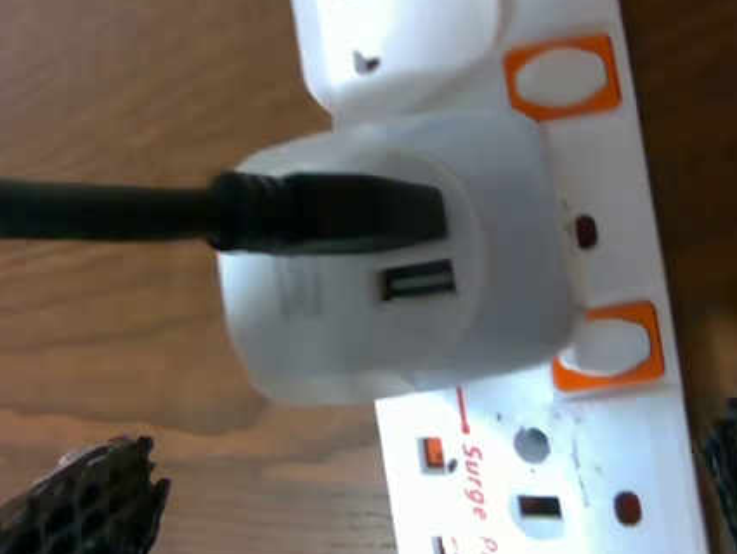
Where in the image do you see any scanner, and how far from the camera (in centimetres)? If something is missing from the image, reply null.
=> null
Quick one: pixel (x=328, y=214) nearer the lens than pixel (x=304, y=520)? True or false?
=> true
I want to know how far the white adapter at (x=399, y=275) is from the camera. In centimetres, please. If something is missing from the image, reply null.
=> Roughly 9.0cm.
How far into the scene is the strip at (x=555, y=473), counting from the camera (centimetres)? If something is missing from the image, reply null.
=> Approximately 11.3cm.
